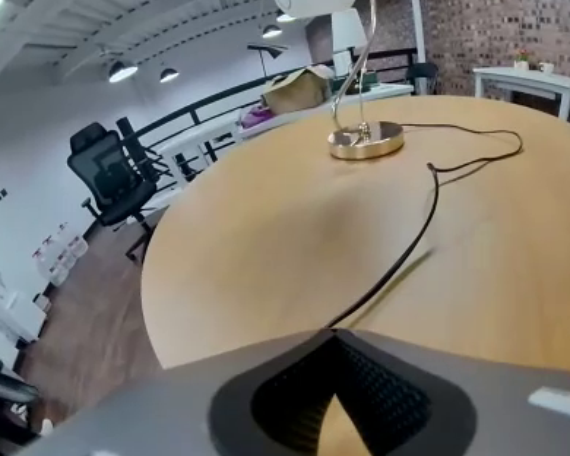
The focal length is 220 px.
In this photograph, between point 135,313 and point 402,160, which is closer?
point 402,160

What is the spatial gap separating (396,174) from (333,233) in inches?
5.62

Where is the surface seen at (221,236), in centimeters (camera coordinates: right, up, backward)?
(-9.0, -1.1, -31.4)

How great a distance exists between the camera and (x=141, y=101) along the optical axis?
446.8 cm

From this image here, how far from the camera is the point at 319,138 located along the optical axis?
0.519m

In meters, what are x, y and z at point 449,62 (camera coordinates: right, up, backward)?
(1.837, 1.995, -1.727)

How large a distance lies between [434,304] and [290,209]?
0.216 metres

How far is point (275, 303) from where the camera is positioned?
195mm

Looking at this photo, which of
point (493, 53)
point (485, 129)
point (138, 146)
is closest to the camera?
point (485, 129)

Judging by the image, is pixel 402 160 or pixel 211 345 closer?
pixel 211 345

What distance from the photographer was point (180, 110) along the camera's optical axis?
2252 millimetres

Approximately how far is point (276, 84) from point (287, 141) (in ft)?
1.344

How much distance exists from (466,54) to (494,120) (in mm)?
2430

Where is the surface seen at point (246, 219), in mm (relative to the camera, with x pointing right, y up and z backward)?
(-56, 12, -324)

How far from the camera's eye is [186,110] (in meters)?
2.269

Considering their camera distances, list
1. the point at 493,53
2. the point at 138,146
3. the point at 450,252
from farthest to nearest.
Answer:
the point at 138,146 → the point at 493,53 → the point at 450,252

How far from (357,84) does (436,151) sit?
814mm

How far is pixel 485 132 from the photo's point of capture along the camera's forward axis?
295 millimetres

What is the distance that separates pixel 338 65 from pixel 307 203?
1491 mm

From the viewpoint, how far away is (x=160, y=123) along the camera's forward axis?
2289 mm

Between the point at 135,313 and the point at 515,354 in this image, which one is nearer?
the point at 515,354

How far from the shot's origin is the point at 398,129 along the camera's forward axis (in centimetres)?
35.2

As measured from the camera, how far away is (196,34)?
393.1 cm
